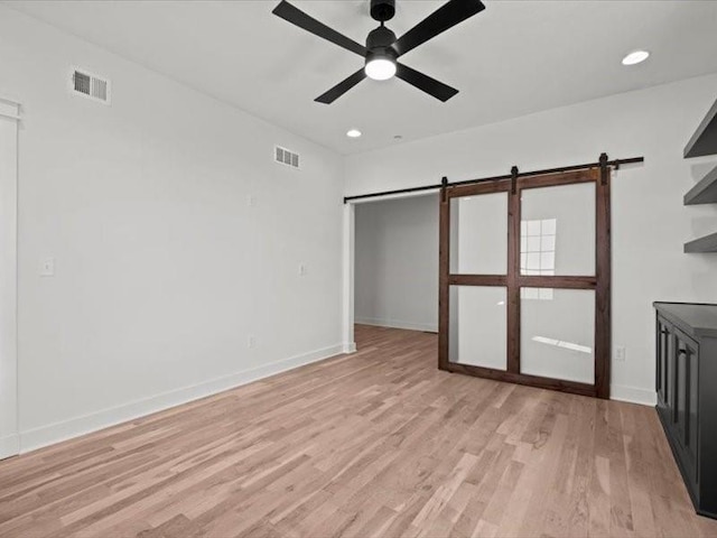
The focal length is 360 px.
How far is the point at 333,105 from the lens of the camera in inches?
149

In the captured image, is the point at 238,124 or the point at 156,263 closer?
the point at 156,263

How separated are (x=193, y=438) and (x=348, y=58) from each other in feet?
10.4

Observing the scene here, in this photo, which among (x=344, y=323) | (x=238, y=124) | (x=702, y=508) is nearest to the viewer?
(x=702, y=508)

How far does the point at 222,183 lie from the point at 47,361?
208cm

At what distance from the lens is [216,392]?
3.64 m

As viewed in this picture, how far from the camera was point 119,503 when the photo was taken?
1.92 m

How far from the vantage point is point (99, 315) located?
2.82 meters

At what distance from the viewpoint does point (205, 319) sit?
3.58 metres

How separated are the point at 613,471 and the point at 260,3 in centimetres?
366

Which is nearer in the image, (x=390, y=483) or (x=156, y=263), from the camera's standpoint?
(x=390, y=483)

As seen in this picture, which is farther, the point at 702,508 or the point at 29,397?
the point at 29,397

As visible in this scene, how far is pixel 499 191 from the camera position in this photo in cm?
414

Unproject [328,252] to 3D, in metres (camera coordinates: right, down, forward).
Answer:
(-0.42, -0.23, 5.17)

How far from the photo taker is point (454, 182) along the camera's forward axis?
4.45 metres

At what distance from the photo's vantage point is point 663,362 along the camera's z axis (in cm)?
287

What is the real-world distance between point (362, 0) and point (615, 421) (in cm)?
365

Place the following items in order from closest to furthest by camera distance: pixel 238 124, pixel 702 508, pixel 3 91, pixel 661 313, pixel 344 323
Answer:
1. pixel 702 508
2. pixel 3 91
3. pixel 661 313
4. pixel 238 124
5. pixel 344 323

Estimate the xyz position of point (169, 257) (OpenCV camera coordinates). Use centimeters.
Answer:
(-171, -11, 329)

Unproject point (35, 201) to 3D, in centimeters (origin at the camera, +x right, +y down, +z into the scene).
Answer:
(-223, -47, 250)

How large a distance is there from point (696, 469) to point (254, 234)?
3.92m

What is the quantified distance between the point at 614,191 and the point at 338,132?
3047 millimetres

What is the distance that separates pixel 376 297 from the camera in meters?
8.05
